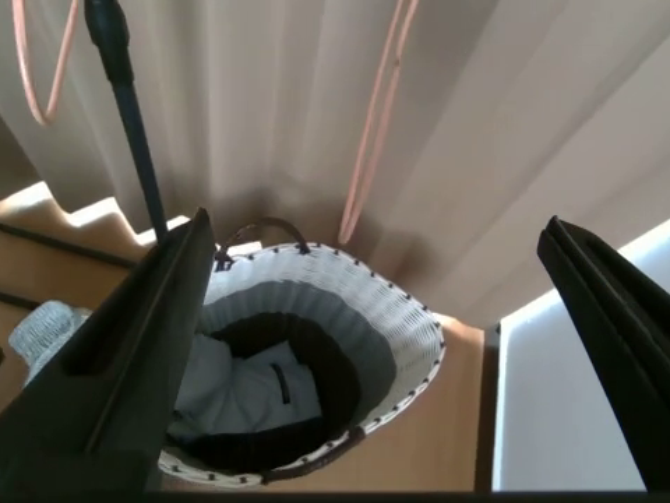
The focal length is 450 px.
**Question:** Of the surface at (637, 126) and the surface at (330, 266), which one is farther from the camera?
Options: the surface at (637, 126) | the surface at (330, 266)
**Answer:** the surface at (330, 266)

**Question:** Estimate the true distance between the surface at (314, 99) and the surface at (497, 306).
Options: 0.725 m | 1.052 m
**Answer:** 0.725 m

**Question:** please estimate depth for the surface at (645, 211)
Options: 1.158 m | 0.451 m | 0.281 m | 0.723 m
**Answer:** 0.723 m

**Question:** Okay, how far behind the surface at (117, 50) does the surface at (598, 424) sit?
Options: 0.687 m | 0.339 m
**Answer:** 0.339 m

**Question:** the surface at (497, 306) vs the surface at (314, 99), which is further away
Options: the surface at (497, 306) | the surface at (314, 99)
**Answer:** the surface at (497, 306)

**Question:** Let me check the distance from the surface at (598, 424) to the surface at (645, 211).
Options: 0.371 m | 0.048 m | 0.187 m | 0.095 m
**Answer:** 0.371 m

**Question:** How far are the surface at (117, 50) and the surface at (330, 266) from each other?
Options: 0.464 m | 0.256 m
**Answer:** 0.464 m

